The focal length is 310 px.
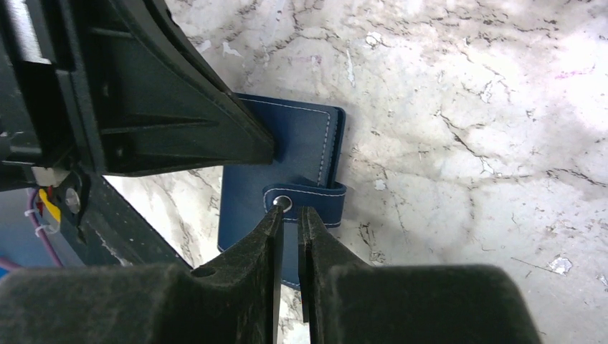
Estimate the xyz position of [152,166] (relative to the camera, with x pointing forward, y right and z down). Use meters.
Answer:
(0.148, -0.073, -0.004)

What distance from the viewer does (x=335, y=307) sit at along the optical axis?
0.107ft

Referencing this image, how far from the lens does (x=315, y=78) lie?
0.17 meters

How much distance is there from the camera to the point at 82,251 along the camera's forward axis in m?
0.36

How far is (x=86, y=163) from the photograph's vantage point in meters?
0.13

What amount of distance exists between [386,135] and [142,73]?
0.11m

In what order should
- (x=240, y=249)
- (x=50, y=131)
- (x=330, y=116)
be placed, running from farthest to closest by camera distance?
(x=330, y=116), (x=50, y=131), (x=240, y=249)

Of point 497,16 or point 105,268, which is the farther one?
point 497,16

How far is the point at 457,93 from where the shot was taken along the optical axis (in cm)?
13.8

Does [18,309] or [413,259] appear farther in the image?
[413,259]

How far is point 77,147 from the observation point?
0.424 feet

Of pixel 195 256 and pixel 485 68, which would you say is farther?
pixel 195 256

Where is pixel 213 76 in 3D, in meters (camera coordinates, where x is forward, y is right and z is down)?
(0.152, -0.046, -0.048)

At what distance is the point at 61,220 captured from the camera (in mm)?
381

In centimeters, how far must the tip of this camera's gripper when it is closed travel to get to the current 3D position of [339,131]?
4.9

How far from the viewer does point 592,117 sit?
0.12 meters

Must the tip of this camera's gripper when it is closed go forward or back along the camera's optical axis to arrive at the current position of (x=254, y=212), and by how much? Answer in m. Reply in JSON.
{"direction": "forward", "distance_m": 0.038}

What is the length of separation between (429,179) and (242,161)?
0.307ft

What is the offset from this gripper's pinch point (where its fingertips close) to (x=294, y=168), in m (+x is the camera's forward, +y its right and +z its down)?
(0.021, 0.000, -0.021)

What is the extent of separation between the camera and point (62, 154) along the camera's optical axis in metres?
0.12

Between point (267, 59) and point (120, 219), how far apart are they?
0.777ft

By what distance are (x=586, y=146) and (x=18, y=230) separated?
2.162 feet

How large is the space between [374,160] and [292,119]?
4.8 centimetres

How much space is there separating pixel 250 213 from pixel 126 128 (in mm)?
84

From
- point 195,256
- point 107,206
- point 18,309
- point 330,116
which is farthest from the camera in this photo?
point 107,206

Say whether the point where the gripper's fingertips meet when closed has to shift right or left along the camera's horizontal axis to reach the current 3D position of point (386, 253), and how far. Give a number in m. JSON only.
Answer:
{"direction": "right", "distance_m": 0.050}

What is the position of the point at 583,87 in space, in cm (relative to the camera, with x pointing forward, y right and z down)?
(11.5, 10.4, -3.2)
